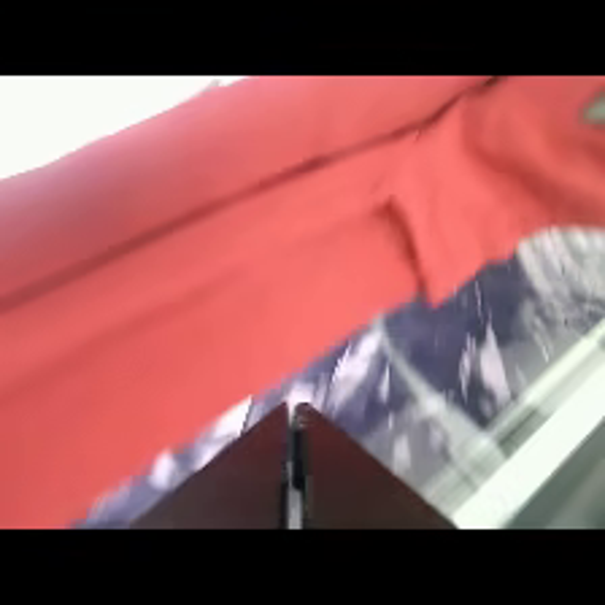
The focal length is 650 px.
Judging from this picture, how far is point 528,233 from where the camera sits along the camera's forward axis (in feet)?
1.699

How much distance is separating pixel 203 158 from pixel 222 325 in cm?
9.3

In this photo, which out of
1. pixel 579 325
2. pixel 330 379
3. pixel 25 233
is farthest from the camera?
pixel 579 325

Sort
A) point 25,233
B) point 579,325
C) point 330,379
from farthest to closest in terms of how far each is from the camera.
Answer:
point 579,325
point 330,379
point 25,233

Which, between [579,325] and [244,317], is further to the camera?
[579,325]

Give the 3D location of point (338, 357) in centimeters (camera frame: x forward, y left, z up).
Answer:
(42.7, -3.7, -2.9)

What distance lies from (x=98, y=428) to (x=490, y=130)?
1.106 feet

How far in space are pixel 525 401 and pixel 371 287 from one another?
21.9 centimetres

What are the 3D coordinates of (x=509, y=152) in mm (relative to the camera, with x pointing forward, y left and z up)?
(477, -166, 119)

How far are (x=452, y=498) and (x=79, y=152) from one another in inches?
15.18

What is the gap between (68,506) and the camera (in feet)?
1.095

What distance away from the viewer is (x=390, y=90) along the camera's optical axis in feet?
1.327

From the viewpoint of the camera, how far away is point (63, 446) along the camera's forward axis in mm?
328

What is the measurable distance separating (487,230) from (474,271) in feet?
0.107

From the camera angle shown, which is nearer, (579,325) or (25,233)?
(25,233)

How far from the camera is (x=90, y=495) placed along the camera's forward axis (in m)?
0.339

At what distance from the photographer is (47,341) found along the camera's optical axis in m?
0.312

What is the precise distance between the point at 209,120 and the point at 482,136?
222mm

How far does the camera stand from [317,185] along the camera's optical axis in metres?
0.391

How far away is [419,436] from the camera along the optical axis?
1.596ft

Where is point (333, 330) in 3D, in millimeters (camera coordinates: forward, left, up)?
(419, -33, -11)

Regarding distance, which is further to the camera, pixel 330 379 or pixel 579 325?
pixel 579 325

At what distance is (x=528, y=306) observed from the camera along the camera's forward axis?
1.790 ft
